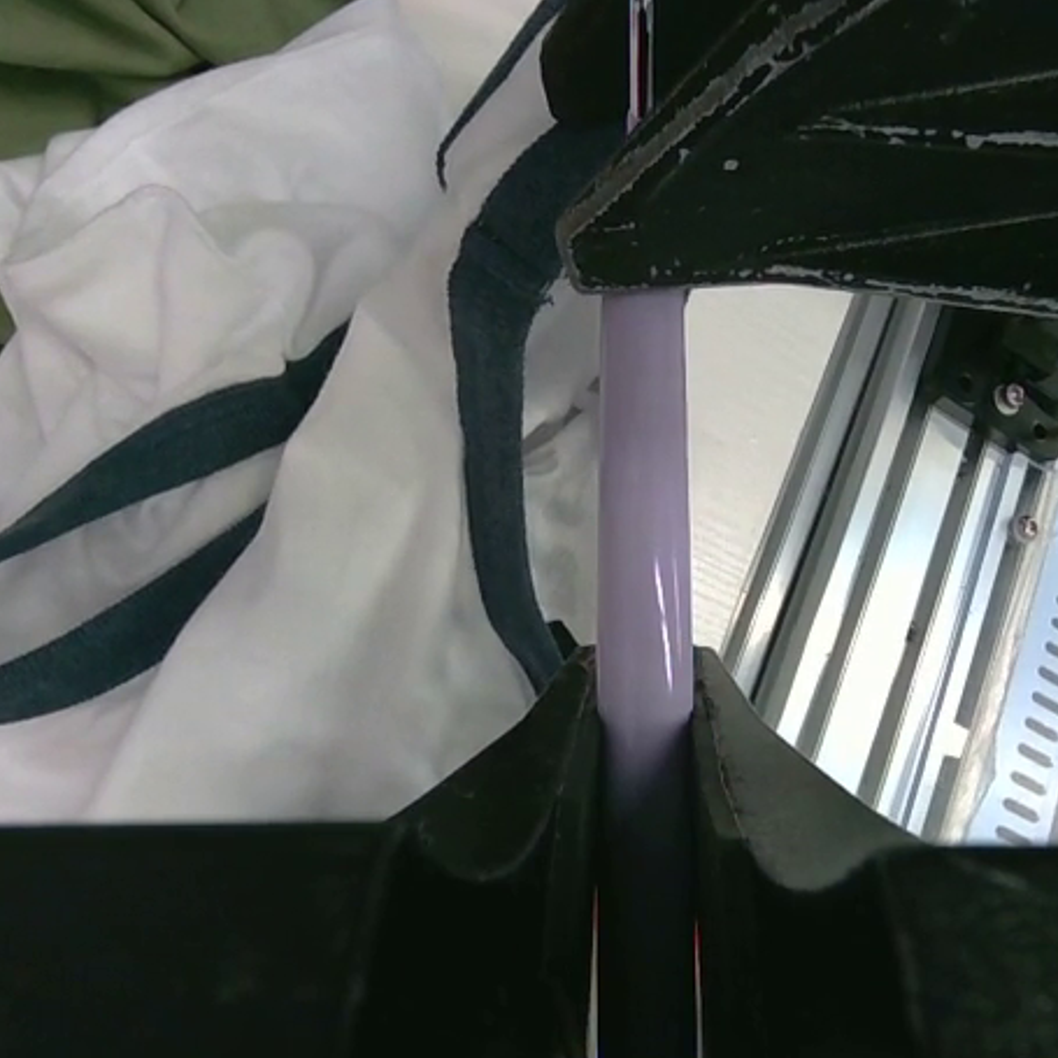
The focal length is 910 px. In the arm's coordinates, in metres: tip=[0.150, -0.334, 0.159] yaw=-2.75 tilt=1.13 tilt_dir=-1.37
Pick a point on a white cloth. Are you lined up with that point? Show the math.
White cloth: pixel (180, 249)
Spot straight below the gripper: (476, 713)
Offset right in the image ≈ -0.086 m
Offset up in the image ≈ 0.098 m
Image right, in the arm's axes = (cos(yaw), sin(yaw)) = (cos(-2.75), sin(-2.75)) = (-0.924, -0.382)
Image up, in the arm's axes = (-sin(yaw), cos(yaw)) = (0.382, -0.924)
Move = offset right × image right + offset up × image up = -0.086 × (-0.924, -0.382) + 0.098 × (0.382, -0.924) = (0.117, -0.058) m
Target = tip + move = (0.150, -0.334) + (0.117, -0.058) = (0.267, -0.392) m
Length of the move = √(0.117² + (-0.058)²) = 0.131 m
Lined up (within 0.02 m)? 0.131 ≥ 0.02, so no
